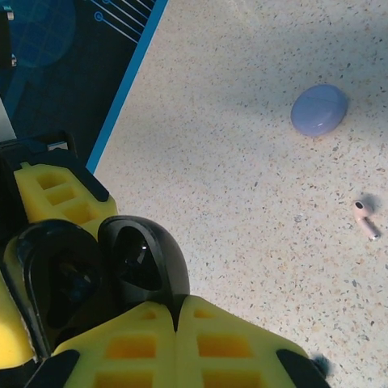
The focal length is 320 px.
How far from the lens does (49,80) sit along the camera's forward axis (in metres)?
0.610

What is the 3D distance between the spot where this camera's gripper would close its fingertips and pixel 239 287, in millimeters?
244

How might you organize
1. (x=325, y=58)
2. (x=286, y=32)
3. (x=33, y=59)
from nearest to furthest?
1. (x=325, y=58)
2. (x=286, y=32)
3. (x=33, y=59)

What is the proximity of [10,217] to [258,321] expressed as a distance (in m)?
0.241

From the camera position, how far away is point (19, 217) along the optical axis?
0.461 feet

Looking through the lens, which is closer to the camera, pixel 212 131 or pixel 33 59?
pixel 212 131

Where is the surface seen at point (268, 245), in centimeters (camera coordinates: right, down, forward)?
(7.3, 5.1, 31.4)

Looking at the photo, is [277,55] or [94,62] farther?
[94,62]

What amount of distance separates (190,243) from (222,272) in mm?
62

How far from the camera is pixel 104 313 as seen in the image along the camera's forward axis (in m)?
0.086

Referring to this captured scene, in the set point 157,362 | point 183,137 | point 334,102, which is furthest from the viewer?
point 183,137

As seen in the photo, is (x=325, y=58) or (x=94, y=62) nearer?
(x=325, y=58)

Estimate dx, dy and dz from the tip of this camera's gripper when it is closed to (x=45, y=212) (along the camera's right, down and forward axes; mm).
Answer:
(-47, -29, 15)

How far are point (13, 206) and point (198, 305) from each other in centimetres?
10.3

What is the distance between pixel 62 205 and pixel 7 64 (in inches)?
2.50

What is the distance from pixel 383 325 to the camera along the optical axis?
0.761 feet

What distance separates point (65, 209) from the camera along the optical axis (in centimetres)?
11.0

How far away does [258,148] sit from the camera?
1.175ft

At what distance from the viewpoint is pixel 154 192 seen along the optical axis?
473 mm

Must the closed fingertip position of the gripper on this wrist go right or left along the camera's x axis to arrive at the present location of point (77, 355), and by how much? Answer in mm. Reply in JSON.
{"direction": "left", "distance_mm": 17}

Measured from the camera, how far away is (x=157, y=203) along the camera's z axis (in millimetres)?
462

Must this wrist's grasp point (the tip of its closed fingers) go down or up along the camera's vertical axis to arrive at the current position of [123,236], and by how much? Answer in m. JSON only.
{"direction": "up", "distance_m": 0.024}

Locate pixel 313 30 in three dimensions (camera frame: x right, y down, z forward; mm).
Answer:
(128, -176, 350)

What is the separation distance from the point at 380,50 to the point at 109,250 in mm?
311

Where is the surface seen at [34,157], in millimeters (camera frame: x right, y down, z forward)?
(-67, -15, 127)

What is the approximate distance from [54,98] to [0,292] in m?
0.636

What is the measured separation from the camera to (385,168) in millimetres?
261
